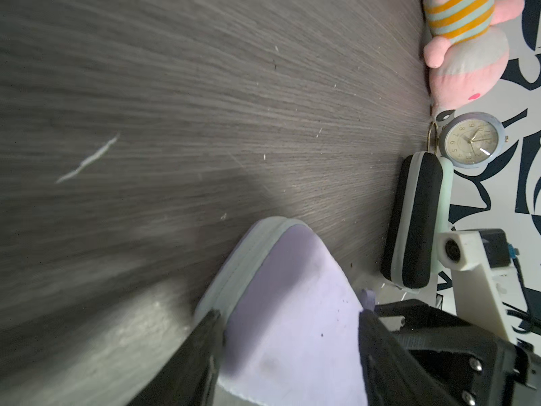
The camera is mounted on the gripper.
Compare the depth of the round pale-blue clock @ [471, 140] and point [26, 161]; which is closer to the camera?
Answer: Point [26, 161]
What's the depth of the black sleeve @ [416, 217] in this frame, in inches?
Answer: Approximately 10.9 in
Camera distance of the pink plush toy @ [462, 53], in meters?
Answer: Approximately 0.288 m
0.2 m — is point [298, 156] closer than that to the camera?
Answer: Yes
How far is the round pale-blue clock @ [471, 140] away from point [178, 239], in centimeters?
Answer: Approximately 46.1 cm
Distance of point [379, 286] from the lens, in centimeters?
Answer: Approximately 29.4 cm
